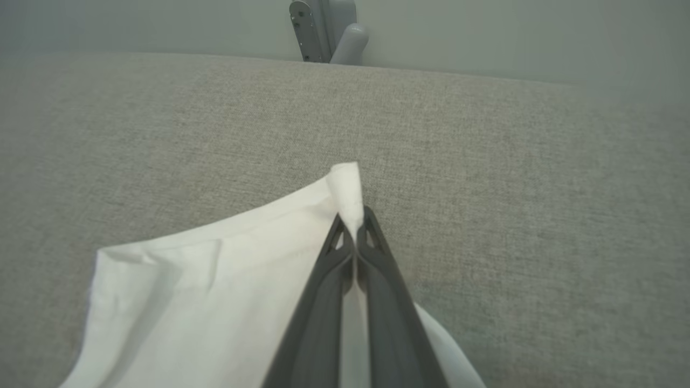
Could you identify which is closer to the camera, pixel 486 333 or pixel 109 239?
pixel 486 333

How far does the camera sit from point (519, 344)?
0.267ft

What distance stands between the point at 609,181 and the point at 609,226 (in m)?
0.022

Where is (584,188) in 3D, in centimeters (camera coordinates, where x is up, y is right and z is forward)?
(0.2, 9.5, 10.2)

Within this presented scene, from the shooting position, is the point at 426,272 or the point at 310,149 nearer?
the point at 426,272

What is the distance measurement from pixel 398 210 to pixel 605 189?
0.082 meters

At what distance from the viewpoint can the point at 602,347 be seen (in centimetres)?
7.9

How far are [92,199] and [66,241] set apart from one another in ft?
0.069

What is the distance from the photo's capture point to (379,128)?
5.32 inches

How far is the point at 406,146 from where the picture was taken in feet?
0.414

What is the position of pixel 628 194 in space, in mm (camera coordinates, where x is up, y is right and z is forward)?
(-1, 110, 98)

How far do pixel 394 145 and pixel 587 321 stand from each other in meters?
0.096

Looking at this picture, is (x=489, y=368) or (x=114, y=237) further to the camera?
(x=114, y=237)

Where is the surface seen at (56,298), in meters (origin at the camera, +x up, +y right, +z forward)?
(-0.043, -0.116, 0.100)

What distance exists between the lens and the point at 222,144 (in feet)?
0.449

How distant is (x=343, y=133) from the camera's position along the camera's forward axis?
134 mm

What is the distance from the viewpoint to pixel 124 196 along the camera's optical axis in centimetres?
12.2

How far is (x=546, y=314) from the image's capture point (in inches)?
3.30

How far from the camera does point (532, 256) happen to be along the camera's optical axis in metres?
0.091

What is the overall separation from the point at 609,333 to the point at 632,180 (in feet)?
0.205

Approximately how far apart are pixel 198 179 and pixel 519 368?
145mm
